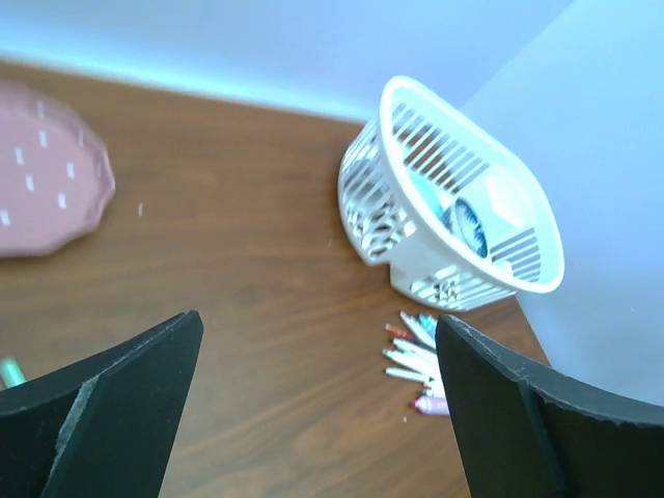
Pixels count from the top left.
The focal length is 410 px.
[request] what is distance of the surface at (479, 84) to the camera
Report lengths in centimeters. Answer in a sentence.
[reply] From where the picture was taken, the surface at (479, 84) is about 93.3 cm away.
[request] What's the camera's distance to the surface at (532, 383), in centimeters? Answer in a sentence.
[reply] The estimated depth of the surface at (532, 383) from the camera is 8.2 cm.
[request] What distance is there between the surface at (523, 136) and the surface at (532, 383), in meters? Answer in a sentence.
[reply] distance from the surface at (523, 136) to the surface at (532, 383) is roughly 0.931 m
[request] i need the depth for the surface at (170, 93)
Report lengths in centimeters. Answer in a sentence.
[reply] From the viewpoint of this photo, the surface at (170, 93) is 57.6 cm away.
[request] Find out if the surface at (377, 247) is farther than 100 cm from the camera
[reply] Nope
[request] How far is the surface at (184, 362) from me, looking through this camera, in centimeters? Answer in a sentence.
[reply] Looking through the camera, the surface at (184, 362) is about 13.0 cm away.
